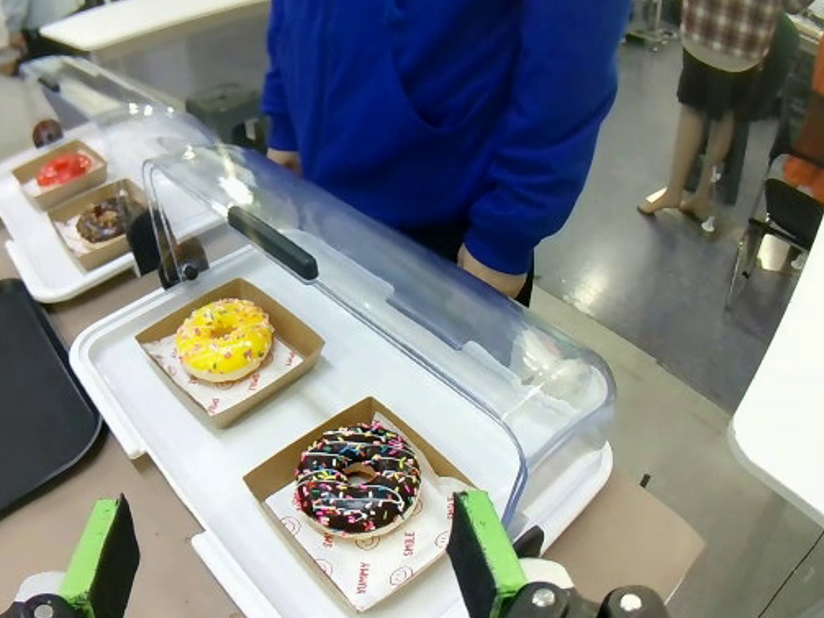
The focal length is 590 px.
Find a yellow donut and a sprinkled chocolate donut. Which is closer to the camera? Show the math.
Yellow donut: at (225, 340), depth ≈ 54.9 cm
Sprinkled chocolate donut: at (371, 505), depth ≈ 41.0 cm
Depths: 41.0 < 54.9
Closer: sprinkled chocolate donut
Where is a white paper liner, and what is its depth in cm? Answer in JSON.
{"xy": [367, 569], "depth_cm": 40.4}
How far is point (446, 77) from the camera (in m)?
0.494
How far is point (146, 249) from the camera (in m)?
0.679
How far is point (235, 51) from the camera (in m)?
2.843
